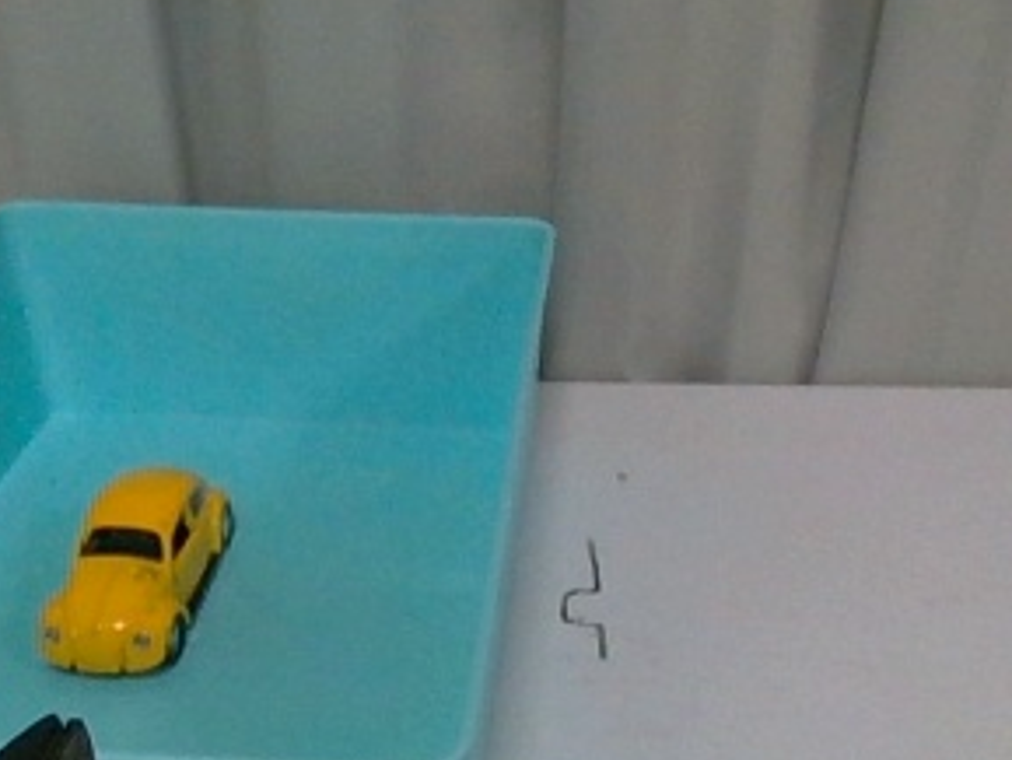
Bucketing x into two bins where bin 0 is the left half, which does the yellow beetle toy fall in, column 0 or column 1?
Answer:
Column 0.
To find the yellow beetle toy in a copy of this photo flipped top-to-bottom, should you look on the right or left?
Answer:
Left.
